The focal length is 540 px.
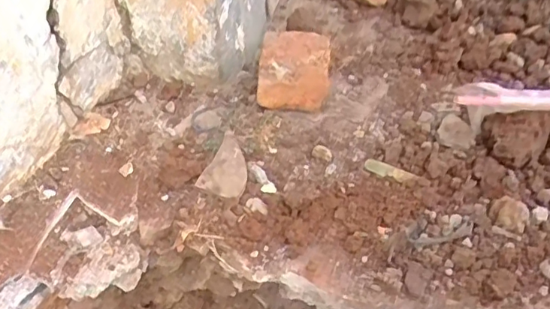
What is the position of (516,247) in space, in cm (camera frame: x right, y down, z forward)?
(17.7, 6.9, 39.8)

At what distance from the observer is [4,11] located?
39.2 centimetres

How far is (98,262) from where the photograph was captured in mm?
418

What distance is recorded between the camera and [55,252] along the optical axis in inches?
16.68

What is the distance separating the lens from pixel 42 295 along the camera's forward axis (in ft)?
1.376

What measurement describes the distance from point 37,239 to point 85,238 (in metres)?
0.035

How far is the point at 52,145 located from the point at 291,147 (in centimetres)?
21.1

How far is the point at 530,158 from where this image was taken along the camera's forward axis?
1.472ft

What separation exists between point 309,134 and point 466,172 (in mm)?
143

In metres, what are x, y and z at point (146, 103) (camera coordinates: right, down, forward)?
(-0.129, -0.051, 0.541)

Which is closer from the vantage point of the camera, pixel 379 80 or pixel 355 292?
pixel 355 292

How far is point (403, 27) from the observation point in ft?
2.176

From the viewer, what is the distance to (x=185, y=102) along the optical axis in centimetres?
54.2

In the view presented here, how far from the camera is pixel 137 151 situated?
489 mm

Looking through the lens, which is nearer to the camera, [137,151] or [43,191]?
[43,191]

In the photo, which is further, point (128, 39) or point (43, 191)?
point (128, 39)

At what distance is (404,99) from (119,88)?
28.8 cm

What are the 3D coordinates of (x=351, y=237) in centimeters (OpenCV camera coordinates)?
(5.7, 6.2, 40.5)

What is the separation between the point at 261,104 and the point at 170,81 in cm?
11.3

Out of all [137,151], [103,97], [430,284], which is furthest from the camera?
[103,97]

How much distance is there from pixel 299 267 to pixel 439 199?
0.419ft

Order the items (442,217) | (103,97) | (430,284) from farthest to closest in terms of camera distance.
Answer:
(103,97) > (442,217) > (430,284)

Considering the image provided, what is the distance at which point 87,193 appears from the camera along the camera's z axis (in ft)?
1.493
